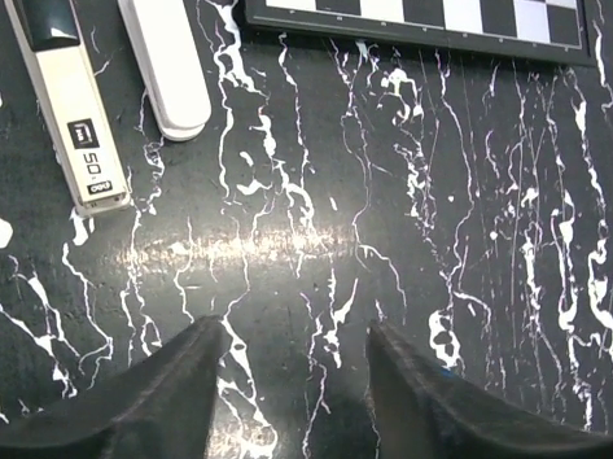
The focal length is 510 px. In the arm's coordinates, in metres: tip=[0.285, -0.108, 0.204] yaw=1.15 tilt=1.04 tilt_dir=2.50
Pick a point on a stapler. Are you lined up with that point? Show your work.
Stapler: at (39, 5)
Spot straight below the gripper: (187, 331)
Error right in the picture ~ -0.092 m
Error up in the picture ~ 0.166 m
Picture right, in the arm's axes = (cos(yaw), sin(yaw)) = (cos(1.15), sin(1.15)) = (0.408, 0.913)
Picture up, in the arm's axes = (-sin(yaw), cos(yaw)) = (-0.913, 0.408)
Move = error right * picture right + error up * picture up = -0.092 * (0.408, 0.913) + 0.166 * (-0.913, 0.408) = (-0.189, -0.016) m
Goal = tip + move = (0.285, -0.108) + (-0.189, -0.016) = (0.096, -0.124) m
Distance to move = sqrt((-0.189)**2 + (-0.016)**2) = 0.190 m
Lined up (within 0.02 m)? 0.190 >= 0.02, so no
